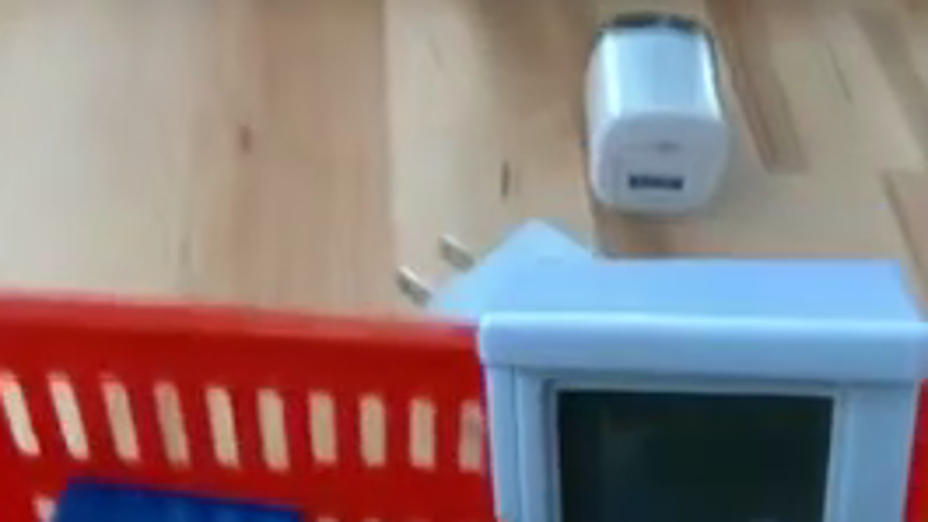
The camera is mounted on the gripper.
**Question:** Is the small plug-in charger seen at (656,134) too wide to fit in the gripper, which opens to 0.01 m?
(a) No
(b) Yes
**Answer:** b

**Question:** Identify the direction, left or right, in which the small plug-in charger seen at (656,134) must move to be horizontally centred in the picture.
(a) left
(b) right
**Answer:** a

